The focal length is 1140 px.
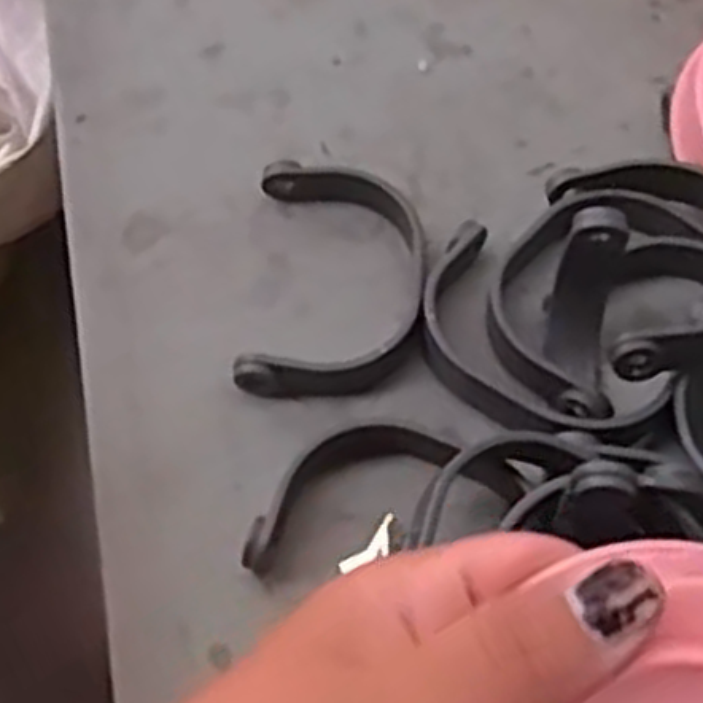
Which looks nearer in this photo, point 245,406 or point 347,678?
point 347,678

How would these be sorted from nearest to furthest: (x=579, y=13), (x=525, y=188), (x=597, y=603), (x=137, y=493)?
(x=597, y=603) → (x=137, y=493) → (x=525, y=188) → (x=579, y=13)

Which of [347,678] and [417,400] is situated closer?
[347,678]

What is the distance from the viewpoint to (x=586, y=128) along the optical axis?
38.1 centimetres

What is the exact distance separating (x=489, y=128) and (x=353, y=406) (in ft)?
0.374

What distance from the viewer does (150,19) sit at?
40.1 cm

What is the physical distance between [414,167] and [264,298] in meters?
0.068

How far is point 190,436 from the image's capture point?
325 millimetres

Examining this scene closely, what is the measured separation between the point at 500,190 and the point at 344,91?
6.6 centimetres

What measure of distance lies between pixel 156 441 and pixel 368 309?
2.91 inches

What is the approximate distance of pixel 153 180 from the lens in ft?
1.194

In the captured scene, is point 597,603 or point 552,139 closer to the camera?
point 597,603

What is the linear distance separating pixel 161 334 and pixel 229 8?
13.7 cm

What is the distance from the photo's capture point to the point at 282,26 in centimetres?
39.8

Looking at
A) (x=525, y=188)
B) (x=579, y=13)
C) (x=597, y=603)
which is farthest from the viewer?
(x=579, y=13)

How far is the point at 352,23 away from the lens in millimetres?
401

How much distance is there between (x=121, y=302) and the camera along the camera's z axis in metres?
0.341

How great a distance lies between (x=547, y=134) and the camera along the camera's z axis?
1.247ft

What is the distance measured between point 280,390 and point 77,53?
0.157 m

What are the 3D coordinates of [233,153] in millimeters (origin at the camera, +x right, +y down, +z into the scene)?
(-39, -65, 371)

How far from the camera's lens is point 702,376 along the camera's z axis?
1.081 ft

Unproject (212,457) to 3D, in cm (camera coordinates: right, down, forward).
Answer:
(-3.9, 2.9, 32.2)

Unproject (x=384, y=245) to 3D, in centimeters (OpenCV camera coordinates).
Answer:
(1.0, -3.3, 35.7)
